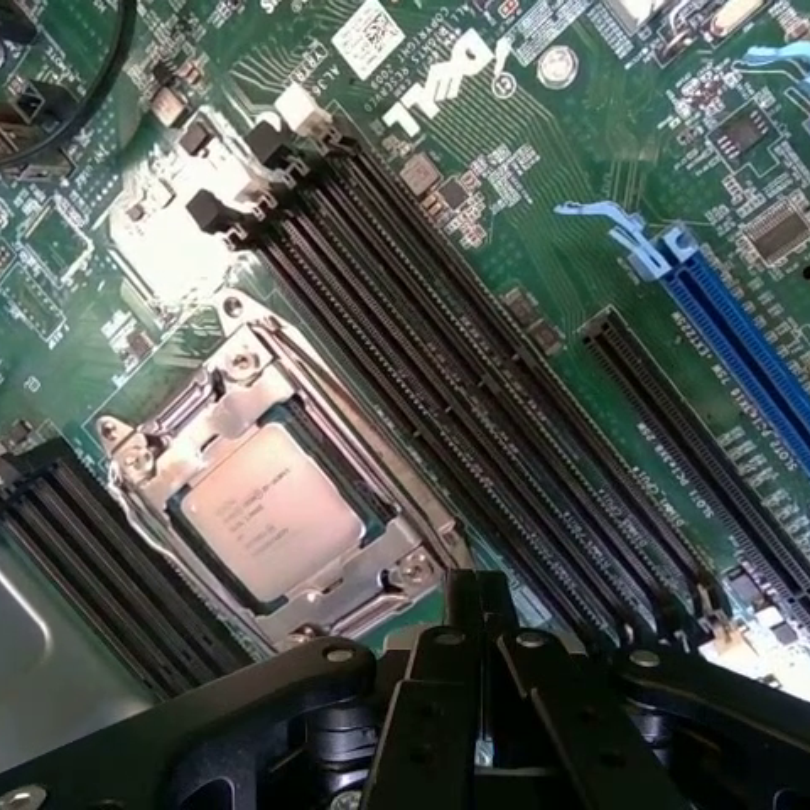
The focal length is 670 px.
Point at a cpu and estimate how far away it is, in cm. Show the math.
Location: (269, 513)
Opposite edges: (223, 457), (318, 571)
Size in pixels = sqrt((318 - 223)**2 + (571 - 457)**2) = 148 px
Actual size ~ 4.0 cm
Depth = focal length * actual size / size in pixels = 670 * 4.0 / 148 = 18.1 cm
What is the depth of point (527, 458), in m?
0.159
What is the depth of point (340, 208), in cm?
15.2
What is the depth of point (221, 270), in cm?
16.9
